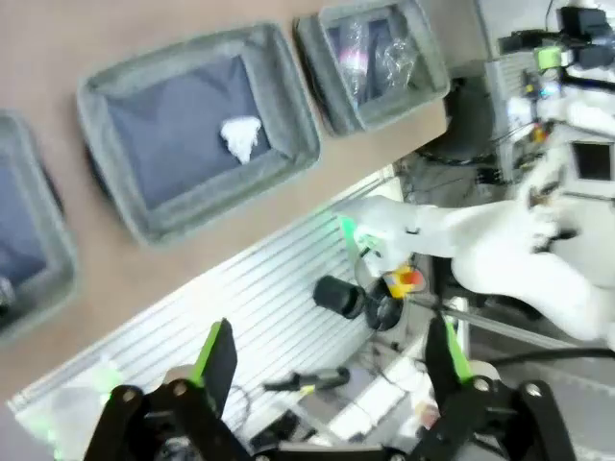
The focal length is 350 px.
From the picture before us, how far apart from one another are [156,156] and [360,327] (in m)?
0.744

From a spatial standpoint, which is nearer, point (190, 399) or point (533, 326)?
point (190, 399)

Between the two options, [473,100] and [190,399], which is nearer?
[190,399]

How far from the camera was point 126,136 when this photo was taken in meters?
0.380

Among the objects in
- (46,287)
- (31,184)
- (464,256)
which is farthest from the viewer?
(464,256)

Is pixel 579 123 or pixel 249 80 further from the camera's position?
pixel 579 123

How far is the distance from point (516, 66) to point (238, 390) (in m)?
2.021

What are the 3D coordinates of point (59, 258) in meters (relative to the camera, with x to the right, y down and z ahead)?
(-0.306, 0.029, 0.344)

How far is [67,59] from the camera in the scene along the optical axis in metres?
0.315

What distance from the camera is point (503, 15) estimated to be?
2.524 meters

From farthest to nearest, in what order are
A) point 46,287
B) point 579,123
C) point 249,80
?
1. point 579,123
2. point 249,80
3. point 46,287

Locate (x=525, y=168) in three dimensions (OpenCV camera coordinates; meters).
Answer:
(1.213, -0.378, 1.698)

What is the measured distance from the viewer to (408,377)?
971mm

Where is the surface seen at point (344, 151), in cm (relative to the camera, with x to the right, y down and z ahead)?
(6.0, -15.1, 61.6)

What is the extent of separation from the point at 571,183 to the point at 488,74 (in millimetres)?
1784

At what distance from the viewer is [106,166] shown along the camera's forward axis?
1.013 feet

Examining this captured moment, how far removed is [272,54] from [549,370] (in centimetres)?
335.2

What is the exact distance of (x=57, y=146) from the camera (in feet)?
1.089

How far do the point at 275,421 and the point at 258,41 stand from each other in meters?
0.841

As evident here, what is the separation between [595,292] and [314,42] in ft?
2.046

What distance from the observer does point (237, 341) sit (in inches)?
27.75

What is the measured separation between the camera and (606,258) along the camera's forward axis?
8.623ft

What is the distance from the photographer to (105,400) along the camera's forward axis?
0.499 meters
